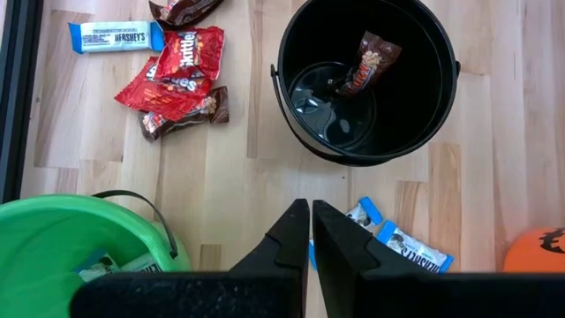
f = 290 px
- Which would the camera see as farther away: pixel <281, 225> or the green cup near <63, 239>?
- The green cup near <63, 239>.
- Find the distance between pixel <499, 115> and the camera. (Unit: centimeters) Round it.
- Around 36 cm.
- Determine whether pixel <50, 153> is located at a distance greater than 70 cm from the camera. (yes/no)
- No.
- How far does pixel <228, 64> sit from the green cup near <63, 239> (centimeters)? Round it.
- Around 23 cm.
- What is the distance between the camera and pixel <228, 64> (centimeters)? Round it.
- Around 33 cm.
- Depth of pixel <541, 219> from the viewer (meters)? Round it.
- Around 0.36 m.
